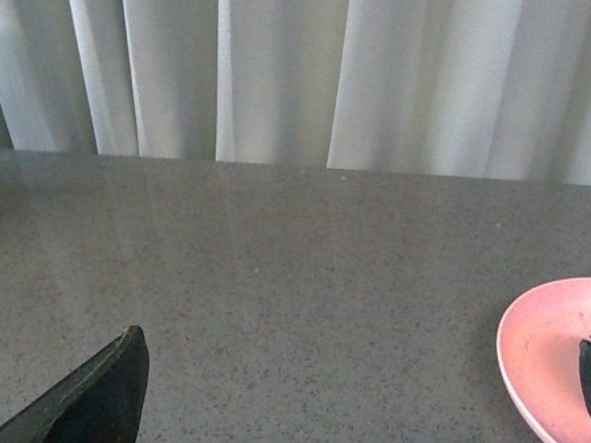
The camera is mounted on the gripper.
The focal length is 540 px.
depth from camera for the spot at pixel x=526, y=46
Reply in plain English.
Seen from the camera, the spot at pixel x=526, y=46 lies at a depth of 60.8 cm.
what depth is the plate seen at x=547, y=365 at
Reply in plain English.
The camera is separated from the plate seen at x=547, y=365 by 41.1 cm.
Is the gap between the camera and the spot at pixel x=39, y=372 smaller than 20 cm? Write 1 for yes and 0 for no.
0
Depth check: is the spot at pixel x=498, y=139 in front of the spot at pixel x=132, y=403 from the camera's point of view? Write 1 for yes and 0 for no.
0
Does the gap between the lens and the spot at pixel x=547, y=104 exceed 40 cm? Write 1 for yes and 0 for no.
1
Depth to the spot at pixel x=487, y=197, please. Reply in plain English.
The spot at pixel x=487, y=197 is at a depth of 66.3 cm.
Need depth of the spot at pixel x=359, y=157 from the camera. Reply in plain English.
The distance from the camera to the spot at pixel x=359, y=157 is 72.3 cm.
